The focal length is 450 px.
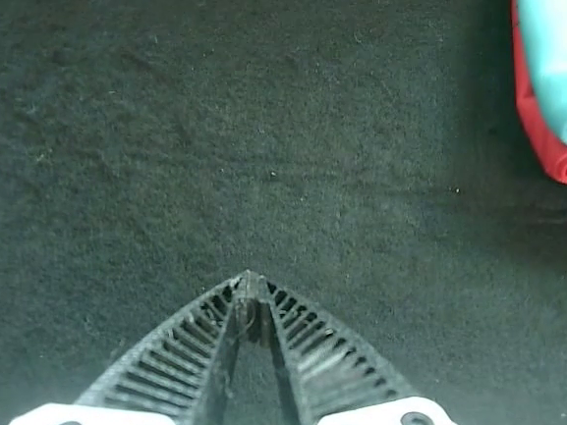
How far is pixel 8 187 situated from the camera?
0.181 metres

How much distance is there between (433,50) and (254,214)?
116mm

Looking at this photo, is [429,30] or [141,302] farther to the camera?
[429,30]

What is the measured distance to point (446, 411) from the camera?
0.155 meters

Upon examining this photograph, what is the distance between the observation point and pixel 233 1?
0.723 feet

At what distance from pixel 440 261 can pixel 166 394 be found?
0.122 m

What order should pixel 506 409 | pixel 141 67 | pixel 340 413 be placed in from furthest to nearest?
pixel 141 67, pixel 506 409, pixel 340 413

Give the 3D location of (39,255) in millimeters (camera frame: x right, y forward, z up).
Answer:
(-94, 171, -17)

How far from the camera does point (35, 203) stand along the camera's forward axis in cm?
17.9

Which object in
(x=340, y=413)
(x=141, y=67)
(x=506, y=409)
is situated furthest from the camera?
(x=141, y=67)

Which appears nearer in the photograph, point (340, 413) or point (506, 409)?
point (340, 413)

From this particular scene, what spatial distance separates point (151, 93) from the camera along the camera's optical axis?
0.199 meters

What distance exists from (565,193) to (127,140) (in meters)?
0.183

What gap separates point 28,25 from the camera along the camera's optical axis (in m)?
0.214

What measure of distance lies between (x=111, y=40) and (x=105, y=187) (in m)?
0.077

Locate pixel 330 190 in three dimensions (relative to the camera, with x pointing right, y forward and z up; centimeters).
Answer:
(1.9, 18.3, 0.9)

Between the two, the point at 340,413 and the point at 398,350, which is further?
the point at 398,350

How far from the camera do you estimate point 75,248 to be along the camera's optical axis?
0.566ft

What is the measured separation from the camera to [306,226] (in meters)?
0.177

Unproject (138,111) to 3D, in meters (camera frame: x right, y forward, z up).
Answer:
(-0.064, 0.195, 0.045)

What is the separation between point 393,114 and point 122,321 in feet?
0.459

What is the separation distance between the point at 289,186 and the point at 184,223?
0.045m

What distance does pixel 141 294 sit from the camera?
167 mm
